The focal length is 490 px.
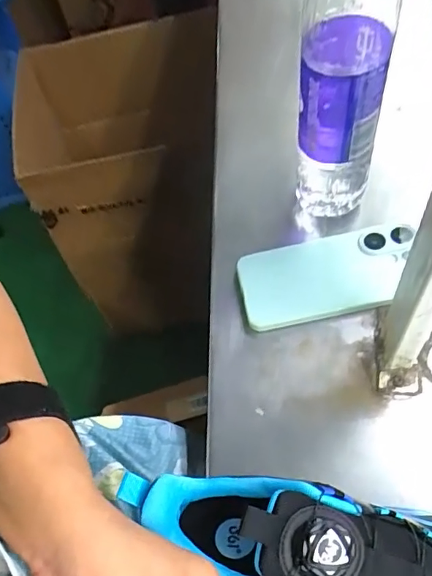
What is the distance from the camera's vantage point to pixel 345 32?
0.441m

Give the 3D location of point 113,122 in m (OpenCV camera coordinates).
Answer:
(-0.220, -0.313, 1.214)

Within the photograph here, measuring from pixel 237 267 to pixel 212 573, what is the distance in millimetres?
296

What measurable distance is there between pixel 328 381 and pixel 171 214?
602 millimetres

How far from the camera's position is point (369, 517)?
0.807 feet

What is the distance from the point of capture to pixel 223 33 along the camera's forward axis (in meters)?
0.752

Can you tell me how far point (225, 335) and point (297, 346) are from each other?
0.215 feet

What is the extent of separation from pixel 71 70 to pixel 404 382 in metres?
1.009

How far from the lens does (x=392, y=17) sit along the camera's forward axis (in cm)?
42.9

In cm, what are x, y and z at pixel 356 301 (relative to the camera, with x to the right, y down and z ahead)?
(11.9, 2.0, 43.3)

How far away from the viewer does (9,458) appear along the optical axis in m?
0.212

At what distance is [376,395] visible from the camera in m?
0.383

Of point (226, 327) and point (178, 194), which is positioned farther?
point (178, 194)

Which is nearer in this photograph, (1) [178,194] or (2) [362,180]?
(2) [362,180]

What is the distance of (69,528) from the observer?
0.644 ft

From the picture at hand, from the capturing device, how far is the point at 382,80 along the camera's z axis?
16.04 inches

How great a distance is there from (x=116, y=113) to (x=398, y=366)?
3.206 ft

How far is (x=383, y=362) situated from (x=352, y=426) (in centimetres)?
5.8

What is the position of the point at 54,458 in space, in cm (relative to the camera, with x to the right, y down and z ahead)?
(-7.5, 8.0, 21.3)

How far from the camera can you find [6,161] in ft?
4.259
